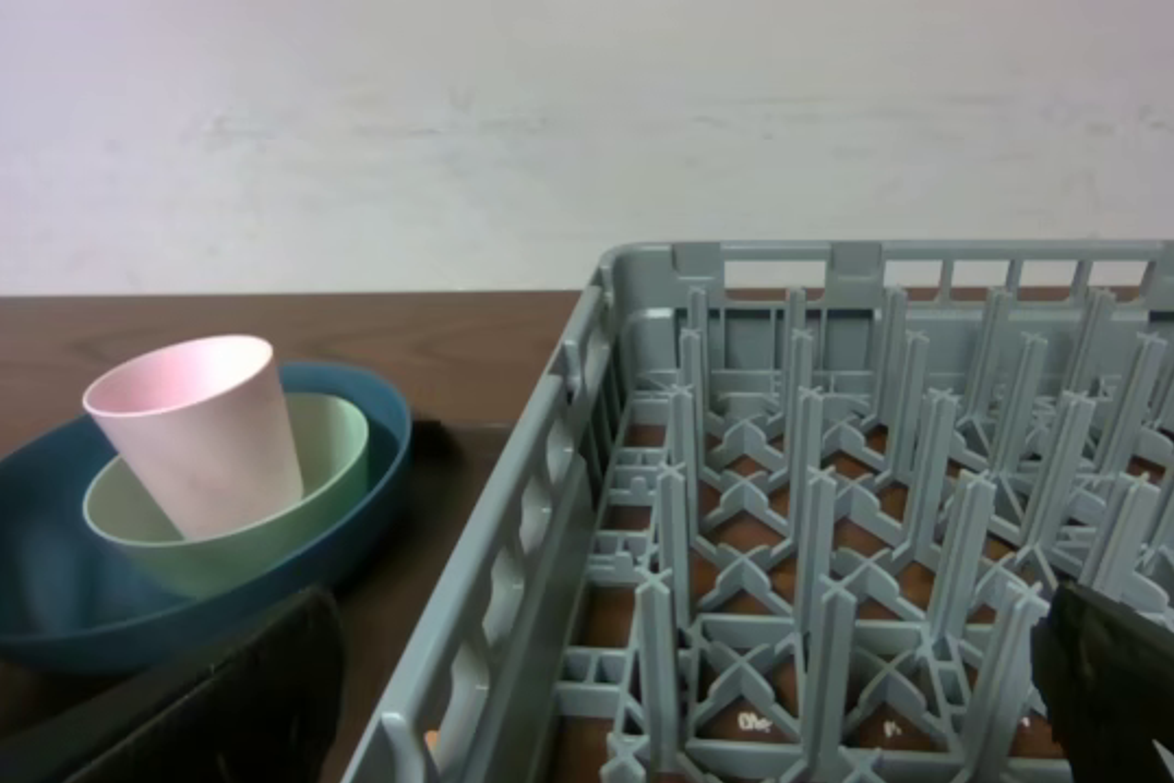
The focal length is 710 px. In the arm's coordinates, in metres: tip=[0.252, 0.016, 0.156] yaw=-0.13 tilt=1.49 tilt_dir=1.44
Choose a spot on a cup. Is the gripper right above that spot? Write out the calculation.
Cup: at (195, 437)
Going straight down, the gripper lands: below the image
Offset right in the image ~ -0.211 m
Offset up in the image ~ 0.185 m
Image right, in the arm's axes = (cos(yaw), sin(yaw)) = (cos(-0.13), sin(-0.13)) = (0.992, -0.130)
Image up, in the arm's axes = (-sin(yaw), cos(yaw)) = (0.130, 0.992)
Move = offset right * image right + offset up * image up = -0.211 * (0.992, -0.130) + 0.185 * (0.130, 0.992) = (-0.185, 0.211) m
Target = tip + move = (0.252, 0.016) + (-0.185, 0.211) = (0.067, 0.227) m
Length of the move = sqrt((-0.185)**2 + 0.211**2) = 0.281 m
Lined up (within 0.02 m)? 0.281 >= 0.02, so no
